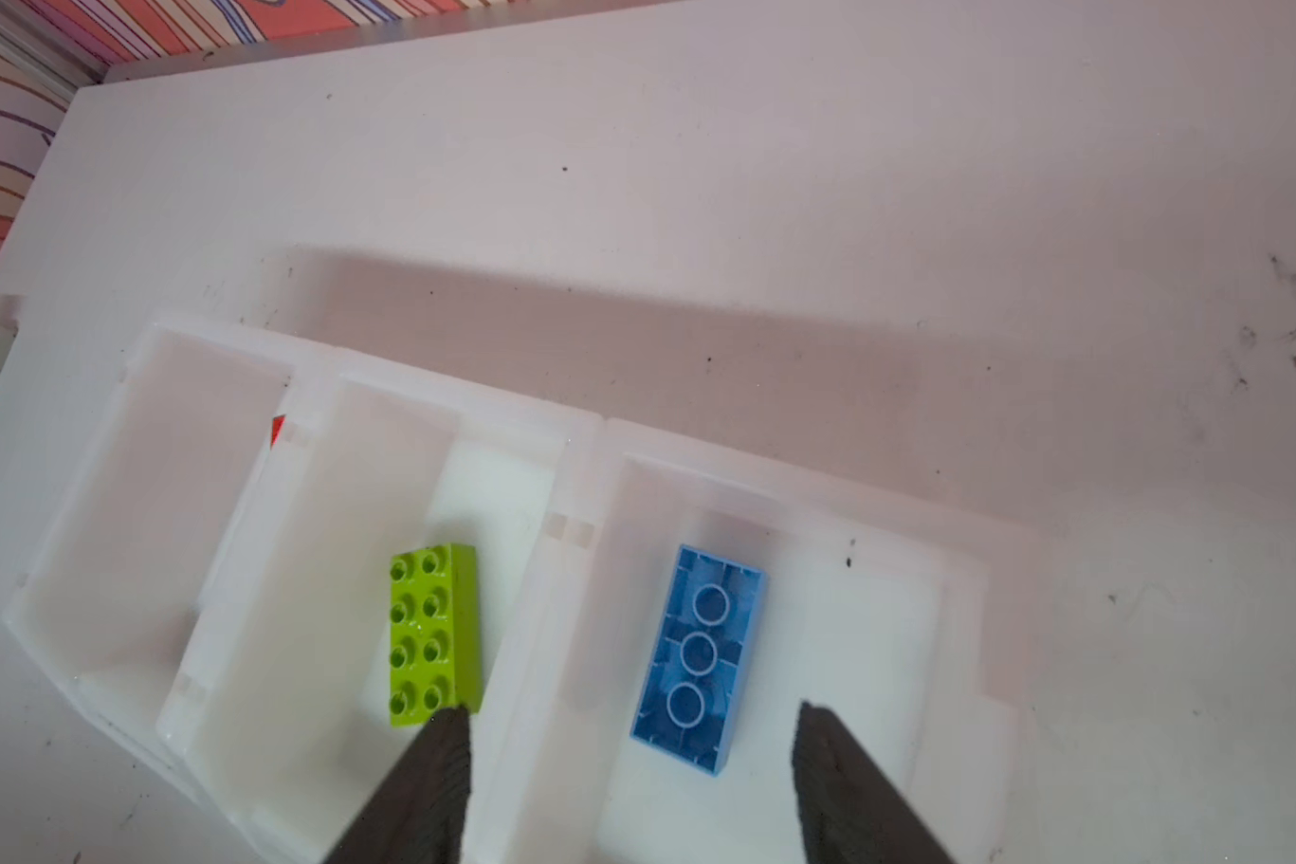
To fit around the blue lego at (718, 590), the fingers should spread 3.1 centimetres.
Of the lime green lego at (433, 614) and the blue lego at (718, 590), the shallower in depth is the blue lego.
